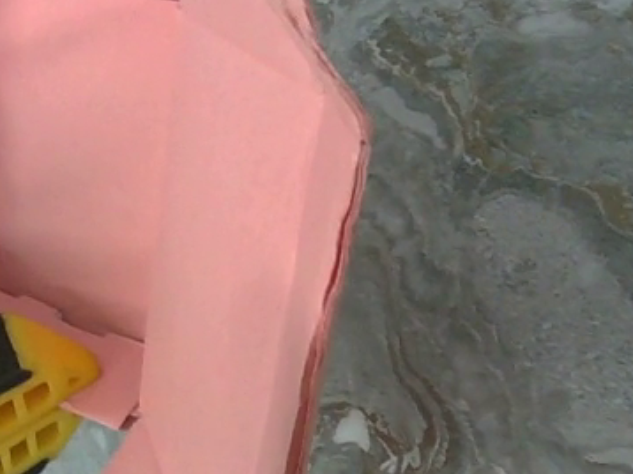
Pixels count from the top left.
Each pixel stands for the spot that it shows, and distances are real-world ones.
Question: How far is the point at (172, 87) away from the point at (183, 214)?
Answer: 0.058 meters

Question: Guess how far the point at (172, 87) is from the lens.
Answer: 0.242 meters

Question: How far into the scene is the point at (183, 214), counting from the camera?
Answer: 0.206 meters

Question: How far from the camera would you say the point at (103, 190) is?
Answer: 0.266 meters

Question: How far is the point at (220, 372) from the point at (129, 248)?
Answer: 0.118 meters

